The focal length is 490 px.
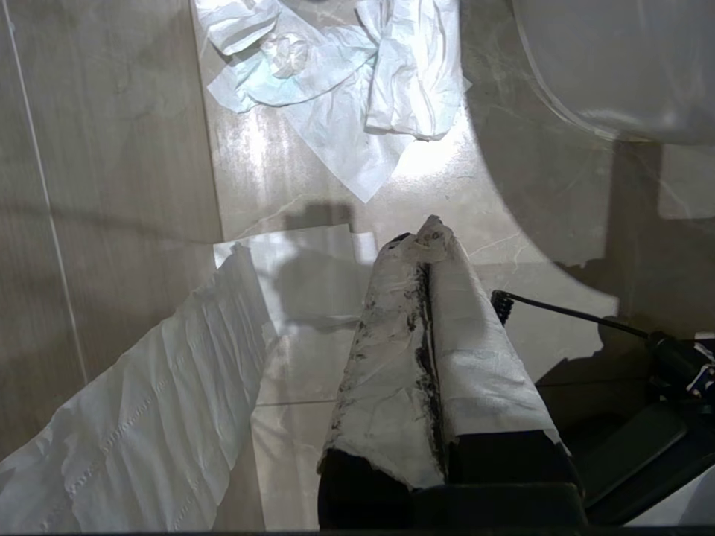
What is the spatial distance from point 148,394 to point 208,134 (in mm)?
413

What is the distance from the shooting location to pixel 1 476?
12.3 centimetres

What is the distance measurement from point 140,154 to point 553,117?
0.43 metres

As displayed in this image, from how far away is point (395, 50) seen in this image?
0.48 meters

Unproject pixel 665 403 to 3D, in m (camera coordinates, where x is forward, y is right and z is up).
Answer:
(0.403, 0.267, -0.117)

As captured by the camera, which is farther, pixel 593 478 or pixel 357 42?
pixel 357 42

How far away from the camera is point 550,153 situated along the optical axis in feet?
1.78

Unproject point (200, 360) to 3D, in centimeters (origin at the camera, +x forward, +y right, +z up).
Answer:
(27.6, -8.8, -5.2)

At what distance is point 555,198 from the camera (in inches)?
21.76

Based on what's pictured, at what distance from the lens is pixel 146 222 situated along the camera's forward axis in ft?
1.33

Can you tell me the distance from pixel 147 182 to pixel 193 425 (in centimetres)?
24.3

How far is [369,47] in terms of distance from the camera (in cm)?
51.0

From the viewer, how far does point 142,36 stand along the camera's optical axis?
1.364 feet

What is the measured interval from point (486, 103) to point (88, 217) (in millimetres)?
415

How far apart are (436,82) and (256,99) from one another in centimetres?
19.9

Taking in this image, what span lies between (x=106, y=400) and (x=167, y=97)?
1.187ft

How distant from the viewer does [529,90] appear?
0.53 meters

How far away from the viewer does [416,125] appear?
0.52 m

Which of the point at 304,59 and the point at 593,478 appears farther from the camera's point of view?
the point at 304,59

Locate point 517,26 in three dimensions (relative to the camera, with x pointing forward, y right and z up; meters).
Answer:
(0.521, 0.175, 0.264)
